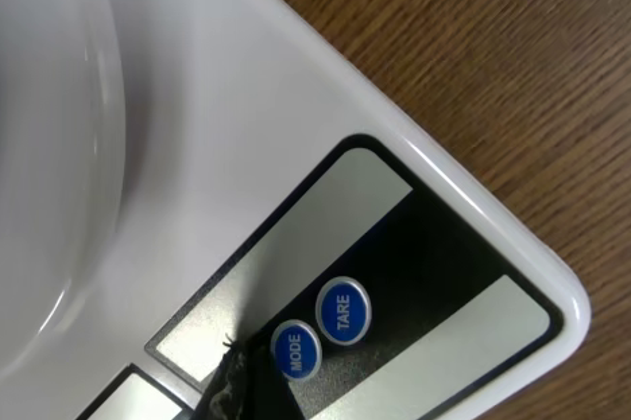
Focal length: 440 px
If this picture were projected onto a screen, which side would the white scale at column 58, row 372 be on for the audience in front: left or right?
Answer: left
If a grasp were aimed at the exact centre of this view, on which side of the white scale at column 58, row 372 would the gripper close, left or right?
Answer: right
